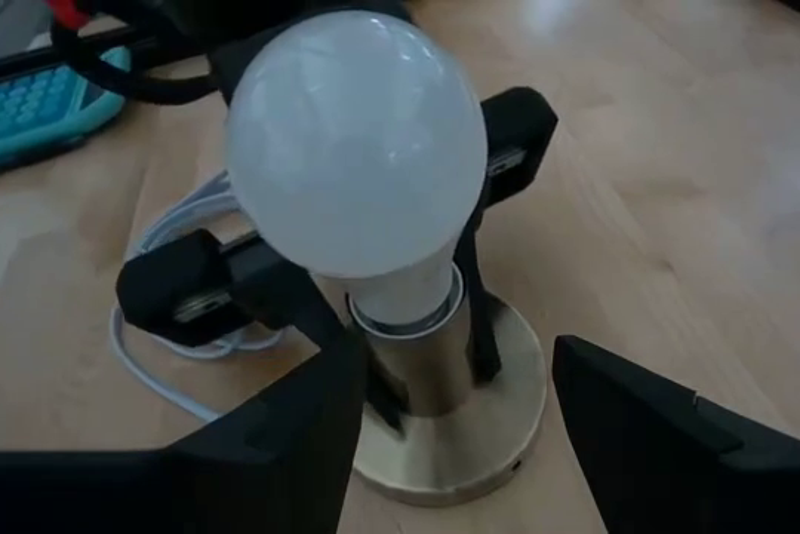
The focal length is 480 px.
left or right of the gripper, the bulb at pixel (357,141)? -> Left
